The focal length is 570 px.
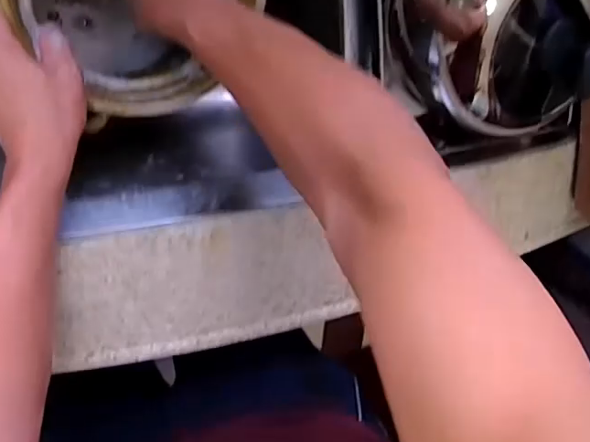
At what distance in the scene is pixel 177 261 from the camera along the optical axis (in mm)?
425

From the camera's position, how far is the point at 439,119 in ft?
1.80

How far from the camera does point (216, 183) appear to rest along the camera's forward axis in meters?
0.47

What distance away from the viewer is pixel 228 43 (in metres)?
0.35

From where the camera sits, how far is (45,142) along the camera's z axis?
344mm

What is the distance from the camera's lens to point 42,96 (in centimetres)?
34.4

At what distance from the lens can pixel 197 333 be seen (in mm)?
460
